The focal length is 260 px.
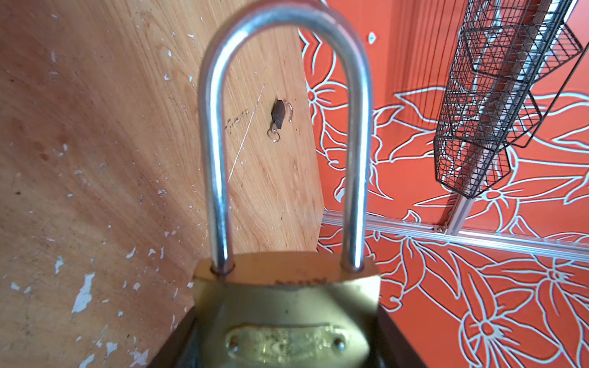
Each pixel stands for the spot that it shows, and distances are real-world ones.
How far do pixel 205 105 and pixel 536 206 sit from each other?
0.900m

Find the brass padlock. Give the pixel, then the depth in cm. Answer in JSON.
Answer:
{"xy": [287, 332], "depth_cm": 8.4}

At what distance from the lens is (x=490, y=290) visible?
0.758 m

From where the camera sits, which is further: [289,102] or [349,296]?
[289,102]

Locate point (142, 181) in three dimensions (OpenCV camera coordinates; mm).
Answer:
(-107, -2, 181)

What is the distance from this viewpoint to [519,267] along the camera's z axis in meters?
0.780

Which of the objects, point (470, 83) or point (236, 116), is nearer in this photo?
point (236, 116)

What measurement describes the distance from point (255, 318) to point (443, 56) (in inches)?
22.11

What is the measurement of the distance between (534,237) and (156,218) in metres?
0.989

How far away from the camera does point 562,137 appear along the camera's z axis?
544 millimetres

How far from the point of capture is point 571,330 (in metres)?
0.678

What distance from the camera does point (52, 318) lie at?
135 millimetres

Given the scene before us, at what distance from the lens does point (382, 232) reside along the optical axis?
910mm

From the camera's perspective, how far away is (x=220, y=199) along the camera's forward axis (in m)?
0.082

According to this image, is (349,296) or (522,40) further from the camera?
(522,40)

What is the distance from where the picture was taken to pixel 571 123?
52.0 cm

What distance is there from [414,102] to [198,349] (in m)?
0.603

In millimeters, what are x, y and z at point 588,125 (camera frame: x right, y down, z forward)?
(553, -105, 514)
